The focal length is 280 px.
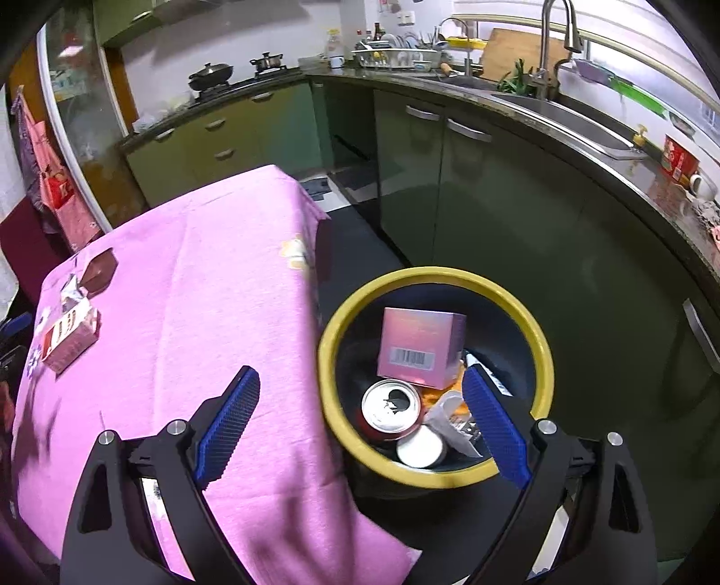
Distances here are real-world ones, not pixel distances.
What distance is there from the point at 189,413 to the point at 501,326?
326mm

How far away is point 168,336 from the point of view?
8.88 inches

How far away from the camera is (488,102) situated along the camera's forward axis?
0.440 metres

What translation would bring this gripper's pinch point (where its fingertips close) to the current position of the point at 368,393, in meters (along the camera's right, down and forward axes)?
(0.009, 0.055, 0.123)

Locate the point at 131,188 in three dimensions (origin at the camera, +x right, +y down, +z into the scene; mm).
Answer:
(-1451, -694, 1238)

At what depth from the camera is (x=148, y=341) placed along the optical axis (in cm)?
22.3

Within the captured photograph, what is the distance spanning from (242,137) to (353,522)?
1.883 m

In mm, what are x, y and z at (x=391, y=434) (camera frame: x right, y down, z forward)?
(31, 127, 231)

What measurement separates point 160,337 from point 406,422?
0.835 ft

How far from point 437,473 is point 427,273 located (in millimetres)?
210

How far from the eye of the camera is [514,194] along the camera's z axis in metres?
0.477

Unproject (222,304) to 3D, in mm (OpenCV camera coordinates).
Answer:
(-129, 8, 245)

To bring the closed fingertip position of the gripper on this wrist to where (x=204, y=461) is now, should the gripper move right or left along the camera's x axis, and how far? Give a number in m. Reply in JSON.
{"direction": "left", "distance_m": 0.044}

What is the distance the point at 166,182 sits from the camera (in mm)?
1406

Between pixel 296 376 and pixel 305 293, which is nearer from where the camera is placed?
pixel 296 376

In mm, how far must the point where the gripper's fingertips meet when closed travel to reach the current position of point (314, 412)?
76

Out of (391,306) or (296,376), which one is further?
(391,306)

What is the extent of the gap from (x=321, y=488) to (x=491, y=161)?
62.4 centimetres

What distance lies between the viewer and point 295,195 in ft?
1.178

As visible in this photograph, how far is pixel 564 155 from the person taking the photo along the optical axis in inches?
12.47

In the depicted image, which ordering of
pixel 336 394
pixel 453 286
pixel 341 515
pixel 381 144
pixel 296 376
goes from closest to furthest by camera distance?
pixel 341 515 < pixel 296 376 < pixel 336 394 < pixel 453 286 < pixel 381 144

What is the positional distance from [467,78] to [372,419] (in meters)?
1.072

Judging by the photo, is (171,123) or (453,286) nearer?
(453,286)

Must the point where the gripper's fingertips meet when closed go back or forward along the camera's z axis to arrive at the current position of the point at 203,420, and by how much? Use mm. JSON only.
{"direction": "back", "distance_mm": 58}

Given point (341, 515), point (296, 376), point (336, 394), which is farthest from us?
point (336, 394)

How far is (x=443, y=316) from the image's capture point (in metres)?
0.259

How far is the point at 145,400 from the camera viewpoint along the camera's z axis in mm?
183
